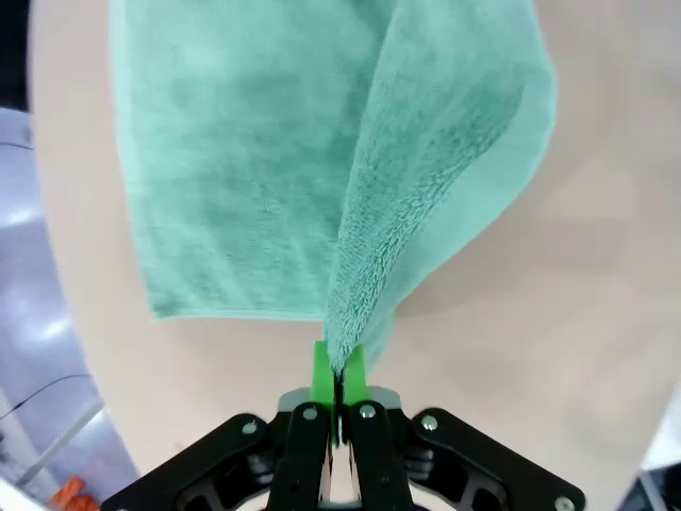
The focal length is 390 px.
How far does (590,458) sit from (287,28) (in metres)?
0.43

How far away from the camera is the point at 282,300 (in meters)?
0.28

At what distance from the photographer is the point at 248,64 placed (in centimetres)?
22.2

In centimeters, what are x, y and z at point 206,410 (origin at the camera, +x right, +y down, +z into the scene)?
(-12.6, 14.0, 33.4)

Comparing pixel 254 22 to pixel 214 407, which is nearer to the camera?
pixel 254 22

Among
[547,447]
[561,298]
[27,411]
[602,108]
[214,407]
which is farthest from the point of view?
[27,411]

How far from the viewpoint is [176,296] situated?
294 mm

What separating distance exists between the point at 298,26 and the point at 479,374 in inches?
10.64

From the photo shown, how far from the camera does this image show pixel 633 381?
0.24m

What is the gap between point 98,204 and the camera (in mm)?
285

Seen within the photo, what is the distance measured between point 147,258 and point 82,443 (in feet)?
8.41

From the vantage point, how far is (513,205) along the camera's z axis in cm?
22.4

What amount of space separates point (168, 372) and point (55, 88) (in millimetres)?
287

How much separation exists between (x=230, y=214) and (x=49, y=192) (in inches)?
8.26

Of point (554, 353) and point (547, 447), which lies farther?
point (547, 447)

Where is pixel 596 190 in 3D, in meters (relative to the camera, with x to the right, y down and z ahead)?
(0.166, -0.047, 0.209)

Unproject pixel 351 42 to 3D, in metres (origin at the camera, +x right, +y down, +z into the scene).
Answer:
(0.007, -0.133, 0.207)

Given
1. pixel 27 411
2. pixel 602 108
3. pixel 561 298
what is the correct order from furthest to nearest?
pixel 27 411 > pixel 561 298 > pixel 602 108

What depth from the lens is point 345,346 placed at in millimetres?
145

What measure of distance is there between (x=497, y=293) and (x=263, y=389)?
201mm

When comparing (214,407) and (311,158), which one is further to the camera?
(214,407)

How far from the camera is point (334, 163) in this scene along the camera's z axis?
23.5 cm

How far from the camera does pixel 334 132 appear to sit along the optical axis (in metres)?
0.23
